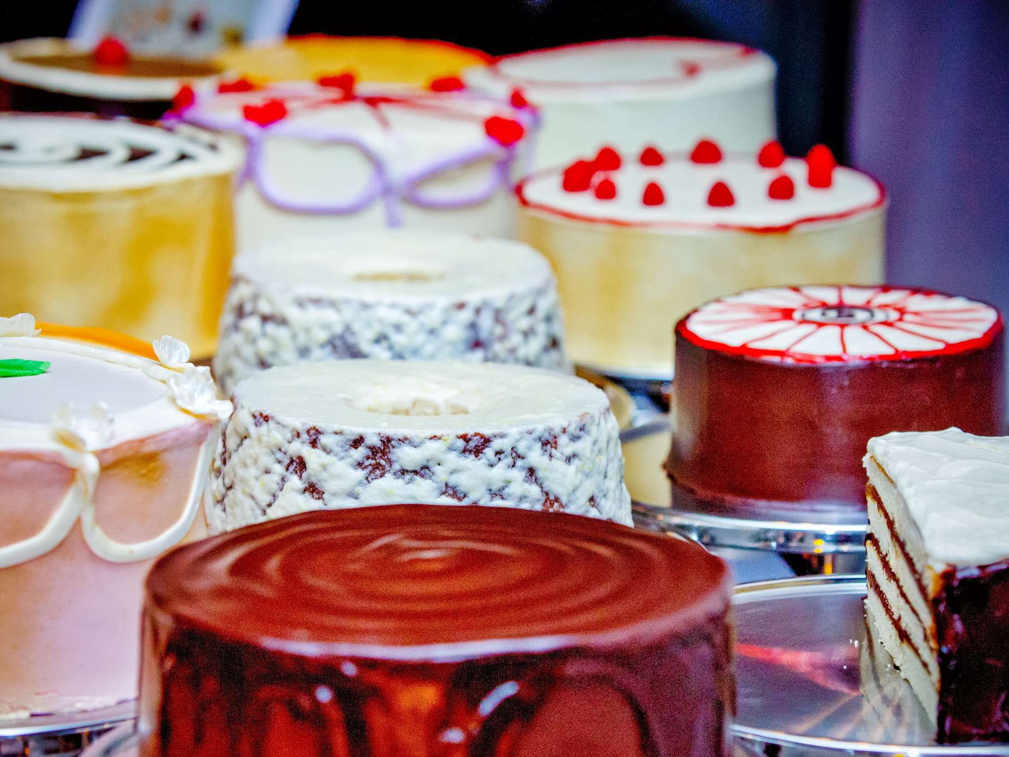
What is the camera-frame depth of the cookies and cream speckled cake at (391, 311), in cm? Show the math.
Edge pixels: (219, 319), (559, 299)
Physical size across the line of sight ≈ 21.3 cm
Size in the image = √((559 − 219)² + (319 − 299)²) = 341 px
Focal length ≈ 3990 px
Depth = focal length × physical size ÷ size in the image = 3990 × 21.3 ÷ 341 = 249.2 cm
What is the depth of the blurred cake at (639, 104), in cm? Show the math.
Edge pixels: (471, 86), (771, 57)
Physical size across the line of sight ≈ 22.8 cm
Size in the image = √((771 − 471)² + (86 − 57)²) = 301 px
Depth = focal length × physical size ÷ size in the image = 3990 × 22.8 ÷ 301 = 302.2 cm
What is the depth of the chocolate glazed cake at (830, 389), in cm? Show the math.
Edge pixels: (672, 406), (1006, 406)
Physical size across the line of sight ≈ 20.3 cm
Size in the image = 1006 − 672 = 334 px
Depth = focal length × physical size ÷ size in the image = 3990 × 20.3 ÷ 334 = 242.5 cm
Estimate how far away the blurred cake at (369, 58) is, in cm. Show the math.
Edge pixels: (215, 58), (486, 63)
Physical size across the line of sight ≈ 21.7 cm
Size in the image = √((486 − 215)² + (63 − 58)²) = 271 px
Depth = focal length × physical size ÷ size in the image = 3990 × 21.7 ÷ 271 = 319.5 cm
